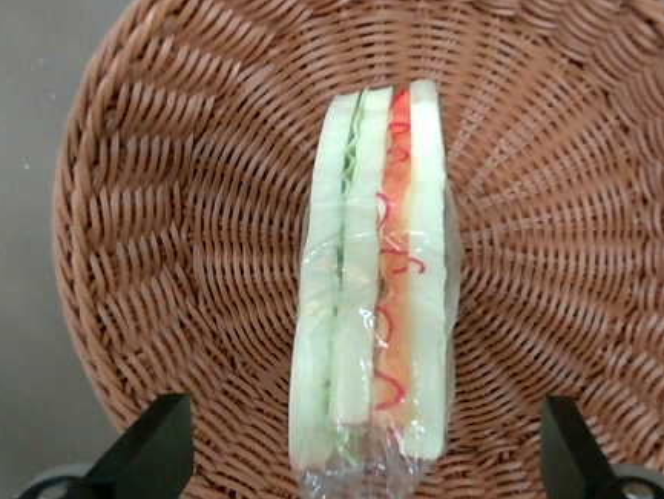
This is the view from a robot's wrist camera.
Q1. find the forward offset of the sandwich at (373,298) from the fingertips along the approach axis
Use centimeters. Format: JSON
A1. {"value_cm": 2.5}

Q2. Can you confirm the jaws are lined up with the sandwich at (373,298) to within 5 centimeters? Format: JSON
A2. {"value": true}

